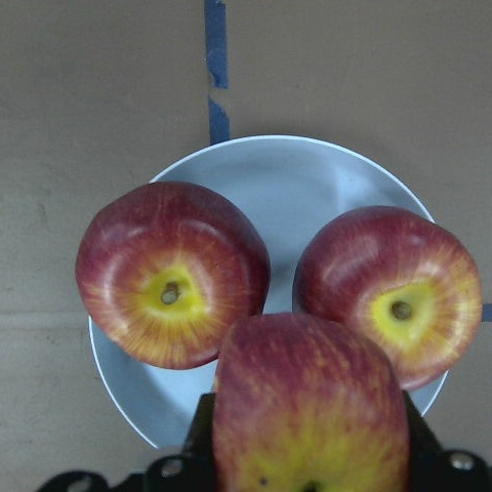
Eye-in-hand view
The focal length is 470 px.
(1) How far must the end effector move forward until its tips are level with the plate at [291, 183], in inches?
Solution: 3.1 in
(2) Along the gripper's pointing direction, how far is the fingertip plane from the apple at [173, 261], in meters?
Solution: 0.019 m
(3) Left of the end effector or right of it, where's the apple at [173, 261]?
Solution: Left
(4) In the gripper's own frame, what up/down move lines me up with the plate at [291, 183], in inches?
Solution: Up 3.2 in
